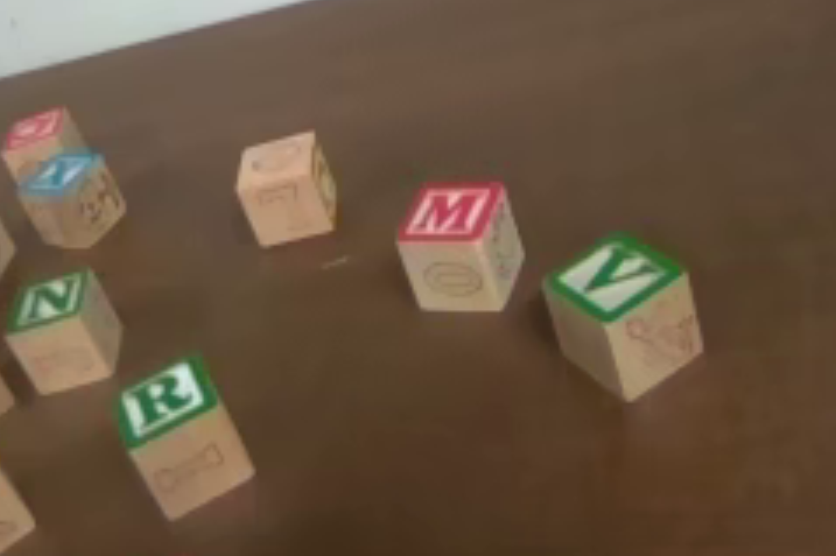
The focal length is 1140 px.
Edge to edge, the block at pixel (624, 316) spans 43mm.
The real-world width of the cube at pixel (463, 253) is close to 39mm.
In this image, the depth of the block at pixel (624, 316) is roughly 308mm.
